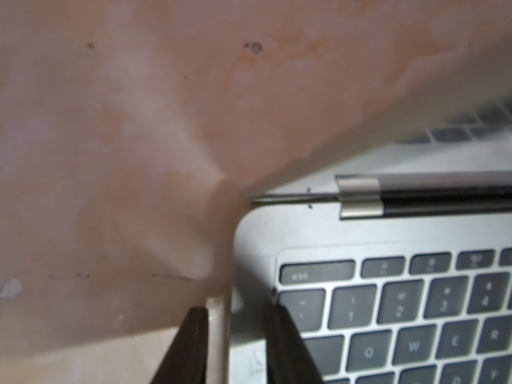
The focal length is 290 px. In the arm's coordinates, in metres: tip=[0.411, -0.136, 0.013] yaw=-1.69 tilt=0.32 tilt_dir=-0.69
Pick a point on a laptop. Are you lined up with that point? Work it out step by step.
Laptop: pixel (442, 243)
Going straight down, the gripper lands at: (229, 321)
Gap right in the picture ≈ 0.075 m
Gap up in the picture ≈ 0.021 m
Picture right, in the arm's axes = (cos(yaw), sin(yaw)) = (cos(-1.69), sin(-1.69)) = (-0.119, -0.993)
Picture up, in the arm's axes = (-sin(yaw), cos(yaw)) = (0.993, -0.119)
Move = gap right · picture right + gap up · picture up = 0.075 · (-0.119, -0.993) + 0.021 · (0.993, -0.119) = (0.012, -0.077) m
New position = tip + move = (0.411, -0.136) + (0.012, -0.077) = (0.423, -0.213) m
Distance to move = √(0.012² + (-0.077)²) = 0.078 m
Lined up (within 0.02 m)? 0.078 ≥ 0.02, so no
